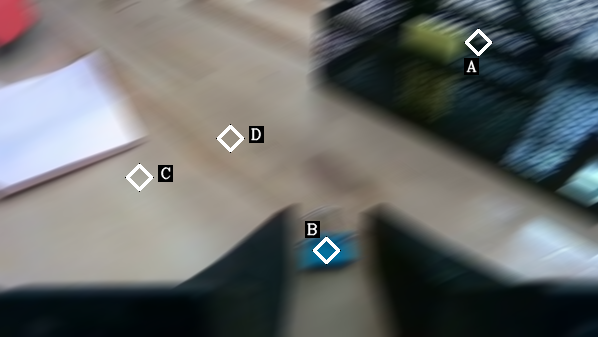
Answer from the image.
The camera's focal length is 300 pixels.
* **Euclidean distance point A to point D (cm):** 14.9
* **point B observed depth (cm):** 9.7
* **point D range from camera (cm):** 13.3
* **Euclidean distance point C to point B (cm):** 7.8
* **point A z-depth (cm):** 17.1
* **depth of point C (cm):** 11.8
